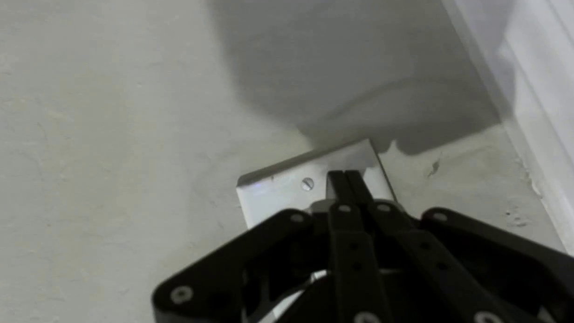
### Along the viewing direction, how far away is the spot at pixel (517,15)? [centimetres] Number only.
18.7

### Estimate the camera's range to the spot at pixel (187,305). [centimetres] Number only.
8.2

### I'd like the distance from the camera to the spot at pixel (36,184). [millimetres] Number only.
224

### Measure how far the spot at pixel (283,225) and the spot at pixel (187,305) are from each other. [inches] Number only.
1.7

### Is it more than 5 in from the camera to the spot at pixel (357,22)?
yep

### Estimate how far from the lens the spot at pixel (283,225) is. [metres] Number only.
0.116

